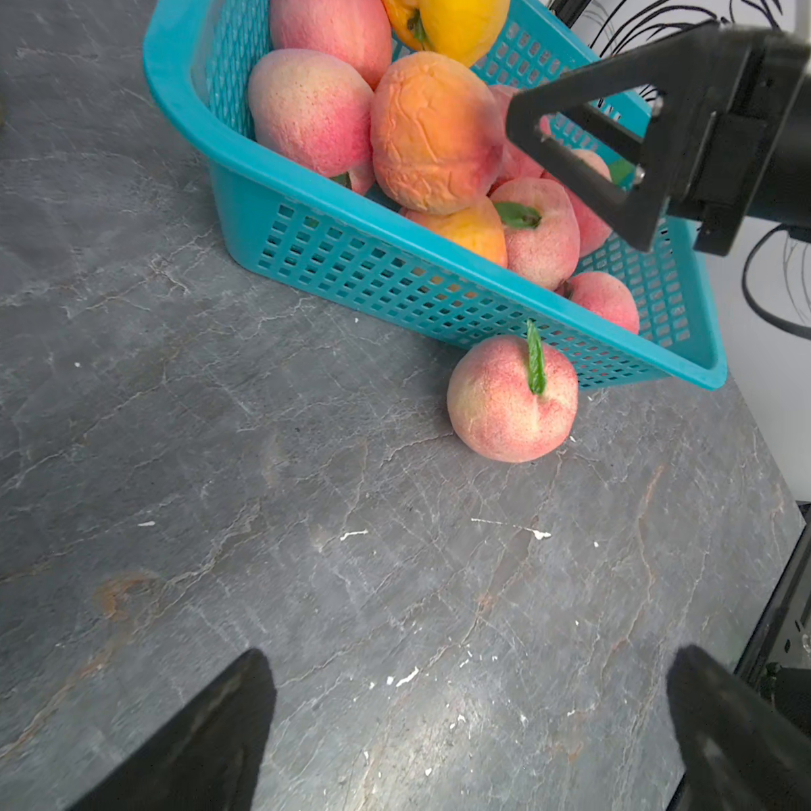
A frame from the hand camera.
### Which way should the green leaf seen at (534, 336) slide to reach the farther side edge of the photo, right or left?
left

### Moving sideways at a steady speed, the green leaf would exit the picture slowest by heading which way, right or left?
left

